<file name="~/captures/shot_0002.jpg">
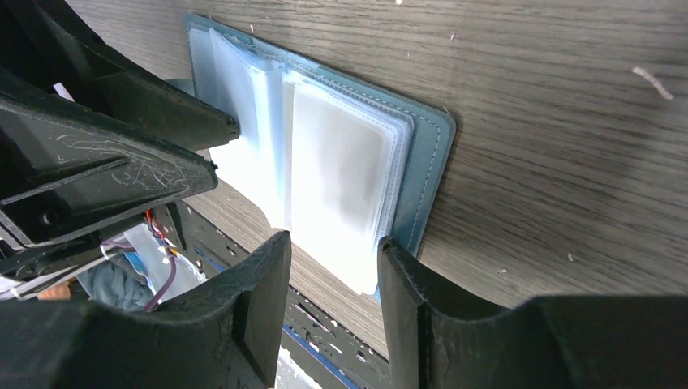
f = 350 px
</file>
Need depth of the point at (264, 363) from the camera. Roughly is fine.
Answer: 97 millimetres
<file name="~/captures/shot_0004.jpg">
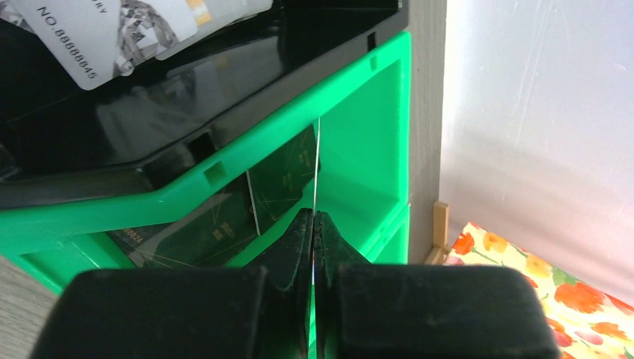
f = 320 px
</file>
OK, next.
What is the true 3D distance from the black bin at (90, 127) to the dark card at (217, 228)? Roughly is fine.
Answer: 94 millimetres
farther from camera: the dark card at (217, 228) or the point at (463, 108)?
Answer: The point at (463, 108)
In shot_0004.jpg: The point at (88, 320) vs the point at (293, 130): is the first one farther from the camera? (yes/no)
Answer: No
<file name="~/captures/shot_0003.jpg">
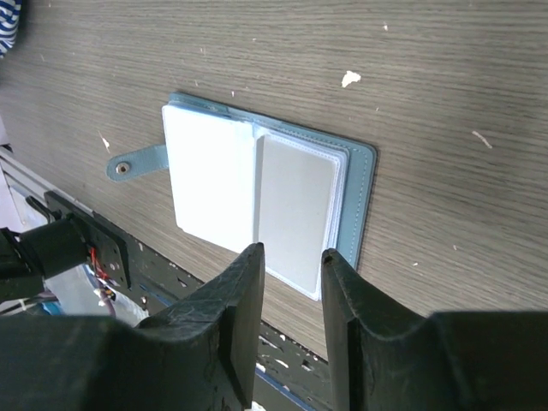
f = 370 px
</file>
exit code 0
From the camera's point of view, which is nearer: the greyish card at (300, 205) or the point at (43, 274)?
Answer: The greyish card at (300, 205)
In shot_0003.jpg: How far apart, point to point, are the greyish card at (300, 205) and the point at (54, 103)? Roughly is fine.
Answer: 348 millimetres
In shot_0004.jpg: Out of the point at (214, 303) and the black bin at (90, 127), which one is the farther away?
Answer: The black bin at (90, 127)
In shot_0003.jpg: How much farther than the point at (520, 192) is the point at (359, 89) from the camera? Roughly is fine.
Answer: 32 millimetres
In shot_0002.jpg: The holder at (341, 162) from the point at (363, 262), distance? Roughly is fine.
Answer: 51 millimetres
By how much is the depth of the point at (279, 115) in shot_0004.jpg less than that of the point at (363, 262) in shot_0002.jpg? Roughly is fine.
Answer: 54 millimetres
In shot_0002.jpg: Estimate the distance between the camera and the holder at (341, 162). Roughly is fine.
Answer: 141 millimetres
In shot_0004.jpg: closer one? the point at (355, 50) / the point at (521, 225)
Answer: The point at (355, 50)
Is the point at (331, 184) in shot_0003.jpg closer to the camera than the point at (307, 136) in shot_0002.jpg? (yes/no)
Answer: No
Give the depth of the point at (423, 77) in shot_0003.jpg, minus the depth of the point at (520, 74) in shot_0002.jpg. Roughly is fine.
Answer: 59 millimetres
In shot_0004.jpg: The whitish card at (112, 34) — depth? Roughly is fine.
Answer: 120 millimetres
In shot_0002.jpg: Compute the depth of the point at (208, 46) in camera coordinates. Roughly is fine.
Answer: 180 millimetres
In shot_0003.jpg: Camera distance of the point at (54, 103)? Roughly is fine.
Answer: 419 millimetres
